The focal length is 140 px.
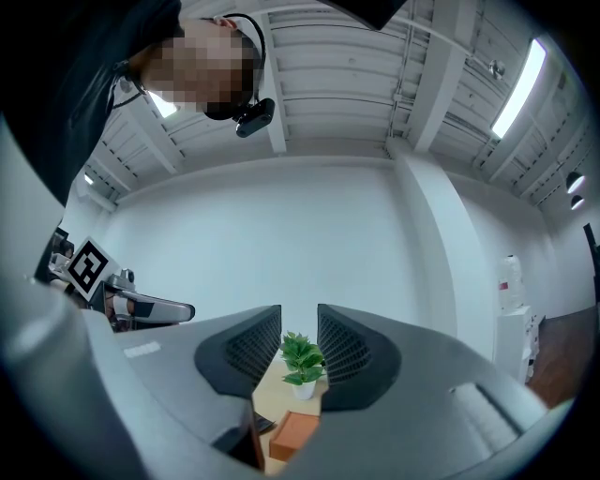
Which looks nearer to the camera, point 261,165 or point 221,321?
point 221,321

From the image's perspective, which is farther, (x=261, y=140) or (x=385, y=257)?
(x=261, y=140)

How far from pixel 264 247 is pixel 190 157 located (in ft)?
6.476

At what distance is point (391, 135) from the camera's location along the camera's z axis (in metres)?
1.332

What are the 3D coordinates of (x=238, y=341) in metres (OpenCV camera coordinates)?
(-0.033, 0.055, 0.062)

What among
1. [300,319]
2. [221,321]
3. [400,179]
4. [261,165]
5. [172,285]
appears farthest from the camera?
[261,165]

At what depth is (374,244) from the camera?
3.549ft

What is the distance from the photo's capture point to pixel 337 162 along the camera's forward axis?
1475 mm

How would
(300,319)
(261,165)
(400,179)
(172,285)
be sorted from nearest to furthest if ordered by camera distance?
(300,319), (172,285), (400,179), (261,165)

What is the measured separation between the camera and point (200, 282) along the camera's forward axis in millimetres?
1076

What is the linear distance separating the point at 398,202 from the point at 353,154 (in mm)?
735

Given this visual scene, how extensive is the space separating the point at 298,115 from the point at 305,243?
1458 mm

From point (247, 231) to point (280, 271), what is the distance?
48.6 centimetres

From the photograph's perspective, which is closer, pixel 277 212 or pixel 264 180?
pixel 277 212

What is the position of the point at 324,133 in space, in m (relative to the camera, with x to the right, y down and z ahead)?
(0.303, -1.296, 1.507)

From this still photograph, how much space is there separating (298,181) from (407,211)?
3.724ft

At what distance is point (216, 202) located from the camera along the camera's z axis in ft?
4.662

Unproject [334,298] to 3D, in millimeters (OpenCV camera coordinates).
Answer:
(243, 435, 955)

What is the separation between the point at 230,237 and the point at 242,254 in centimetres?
22.4

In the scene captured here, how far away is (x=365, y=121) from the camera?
4.274ft

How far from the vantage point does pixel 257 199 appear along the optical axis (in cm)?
137.3

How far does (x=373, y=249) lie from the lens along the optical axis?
1.064 m

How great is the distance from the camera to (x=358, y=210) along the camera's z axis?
1221 mm
